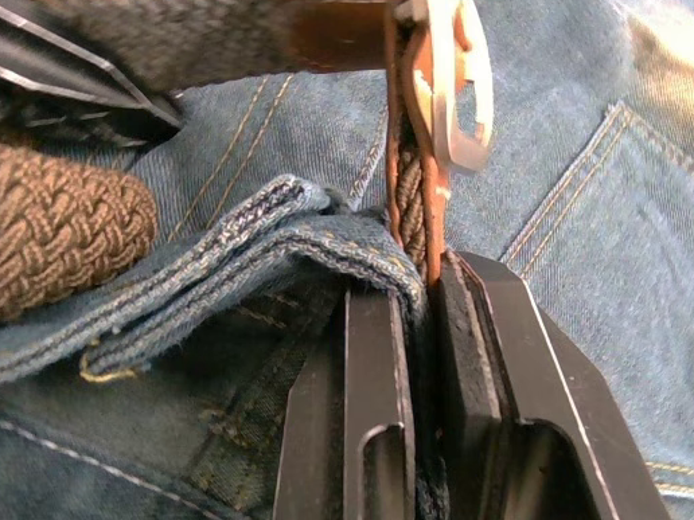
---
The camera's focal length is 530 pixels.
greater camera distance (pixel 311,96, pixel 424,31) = pixel 311,96
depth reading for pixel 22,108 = 4.3 inches
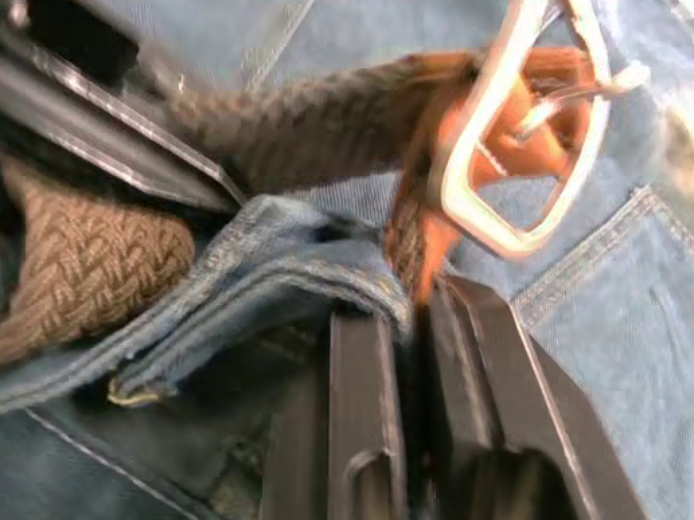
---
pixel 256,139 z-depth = 4.6 inches
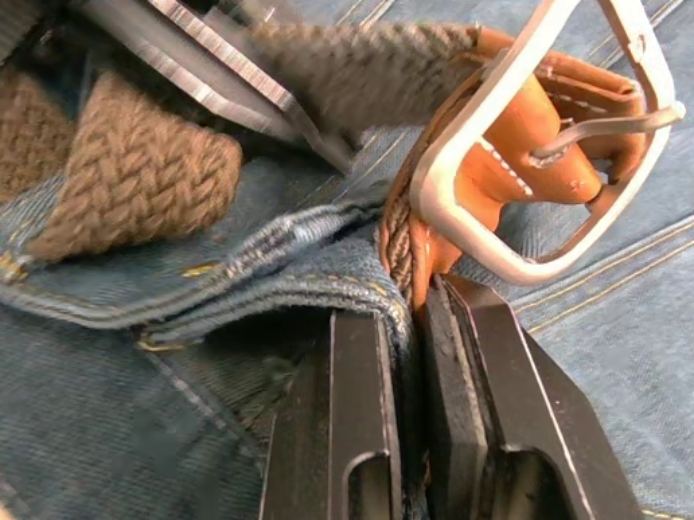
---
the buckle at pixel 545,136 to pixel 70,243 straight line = 3.5 inches
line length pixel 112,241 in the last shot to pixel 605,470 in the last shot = 3.5 inches
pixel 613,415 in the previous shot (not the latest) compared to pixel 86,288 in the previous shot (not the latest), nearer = pixel 86,288 in the previous shot (not the latest)
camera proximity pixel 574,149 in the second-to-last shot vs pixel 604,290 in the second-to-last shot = pixel 574,149 in the second-to-last shot
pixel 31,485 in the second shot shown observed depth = 4.4 inches
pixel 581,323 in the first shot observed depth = 4.9 inches
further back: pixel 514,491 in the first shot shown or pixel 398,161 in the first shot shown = pixel 398,161 in the first shot shown
